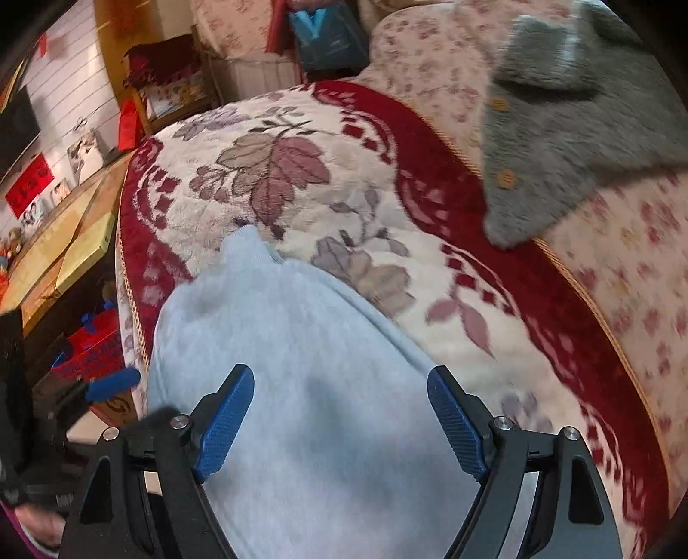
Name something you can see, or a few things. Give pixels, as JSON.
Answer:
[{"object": "pants", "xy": [301, 366]}]

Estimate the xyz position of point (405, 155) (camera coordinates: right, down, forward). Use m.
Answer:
(0.097, -0.209, 0.344)

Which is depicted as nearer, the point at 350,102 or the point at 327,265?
the point at 327,265

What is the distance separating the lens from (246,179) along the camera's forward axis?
287 millimetres

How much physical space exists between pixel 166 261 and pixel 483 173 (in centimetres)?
42.6

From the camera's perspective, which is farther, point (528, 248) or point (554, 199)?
point (528, 248)

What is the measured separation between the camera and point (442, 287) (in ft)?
0.890

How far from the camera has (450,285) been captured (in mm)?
273

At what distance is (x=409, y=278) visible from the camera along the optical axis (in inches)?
11.02

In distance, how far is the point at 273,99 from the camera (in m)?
0.394

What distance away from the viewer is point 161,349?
0.152m

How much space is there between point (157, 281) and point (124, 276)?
0.061 meters

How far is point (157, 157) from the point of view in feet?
0.980

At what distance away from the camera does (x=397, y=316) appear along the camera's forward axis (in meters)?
0.244

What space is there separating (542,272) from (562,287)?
0.034 metres

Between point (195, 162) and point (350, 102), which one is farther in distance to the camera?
point (350, 102)

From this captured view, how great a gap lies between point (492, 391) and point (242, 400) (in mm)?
195

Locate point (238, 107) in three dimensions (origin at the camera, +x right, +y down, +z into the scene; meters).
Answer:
(-0.196, -0.364, 0.385)
